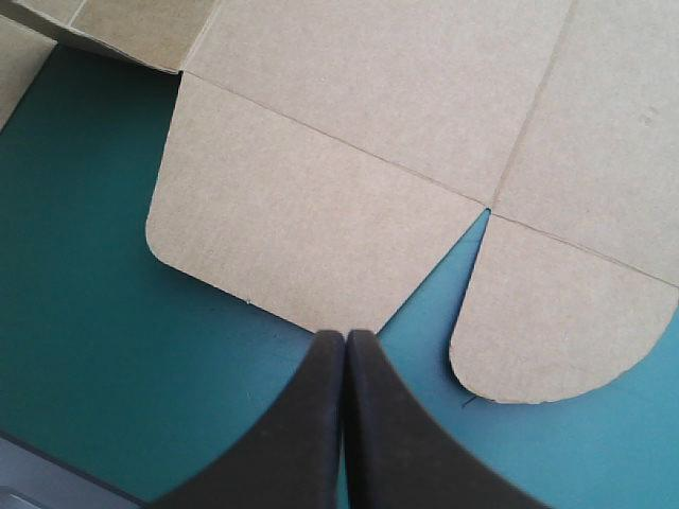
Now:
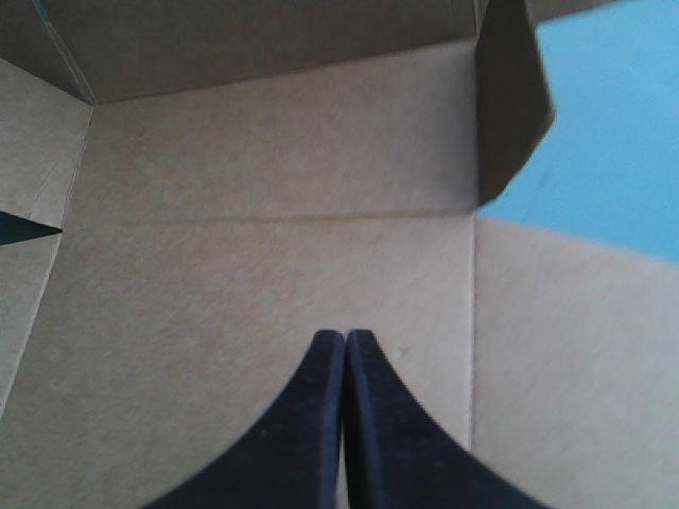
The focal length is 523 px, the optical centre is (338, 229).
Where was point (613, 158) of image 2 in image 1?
out of view
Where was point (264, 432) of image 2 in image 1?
on the gripper
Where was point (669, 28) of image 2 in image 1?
out of view
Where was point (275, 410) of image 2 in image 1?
on the gripper
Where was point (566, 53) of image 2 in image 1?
out of view
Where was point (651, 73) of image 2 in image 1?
out of view
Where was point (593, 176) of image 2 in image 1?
out of view
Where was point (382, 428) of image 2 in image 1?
on the gripper
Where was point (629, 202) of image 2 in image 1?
out of view
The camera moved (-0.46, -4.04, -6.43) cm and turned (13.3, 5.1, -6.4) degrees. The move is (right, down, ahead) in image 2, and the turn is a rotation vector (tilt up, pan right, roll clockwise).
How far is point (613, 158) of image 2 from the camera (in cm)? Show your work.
In image 1: out of view, so can't triangulate
Estimated depth ≈ 43.2 cm
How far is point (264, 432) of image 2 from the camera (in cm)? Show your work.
In image 1: it moves with the camera, so can't triangulate
Estimated depth ≈ 7.8 cm
